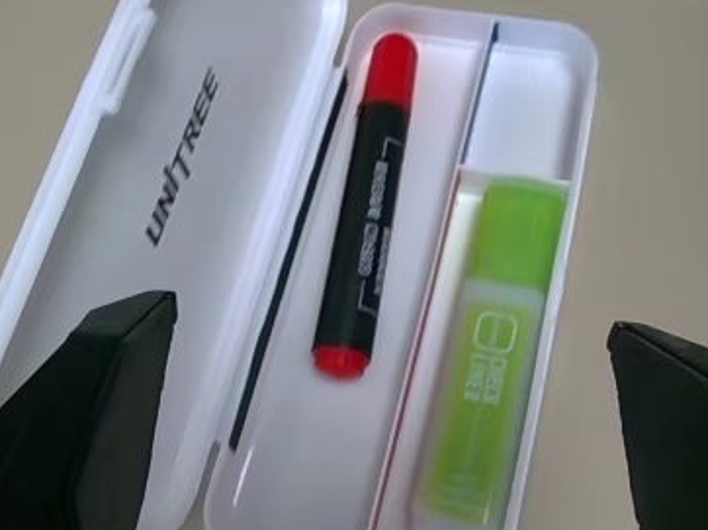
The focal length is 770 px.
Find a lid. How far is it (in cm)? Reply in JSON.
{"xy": [521, 212], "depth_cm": 24.1}
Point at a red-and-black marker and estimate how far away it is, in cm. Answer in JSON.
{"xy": [364, 231], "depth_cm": 24.4}
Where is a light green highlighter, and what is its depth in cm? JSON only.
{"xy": [482, 401], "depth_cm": 22.2}
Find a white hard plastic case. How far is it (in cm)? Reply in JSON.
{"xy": [190, 147], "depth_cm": 21.5}
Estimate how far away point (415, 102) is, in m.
0.271
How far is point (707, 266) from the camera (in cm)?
23.7
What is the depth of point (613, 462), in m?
0.220
